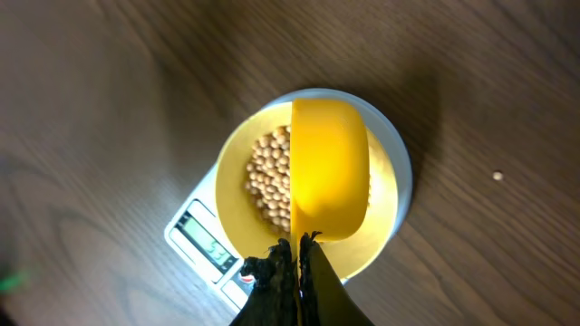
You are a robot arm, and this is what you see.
Input: In this image, is the point at <434, 112> over 16 centimetres away from the camera? Return a boolean.
Output: True
Input: Tell me which of the point at <457, 293> and the point at <16, 242> is more distant from the lens.
Output: The point at <16, 242>
Input: I'm checking: the point at <14, 14> further than 60 centimetres from the camera? Return a boolean.
Output: False
Input: I'd like the distance from the camera to the point at <529, 272>. A rough figure will do. Say it as you would aloud.
Output: Twenty-four centimetres
Input: How far away does the point at <407, 129> sit from the point where this was shot? A rough figure will do. Say it as you would aloud.
Output: Twenty-five centimetres
Input: What's the range from the camera to the point at <553, 120>? A rough figure will do. Say it as you would aloud.
Output: Twenty-three centimetres
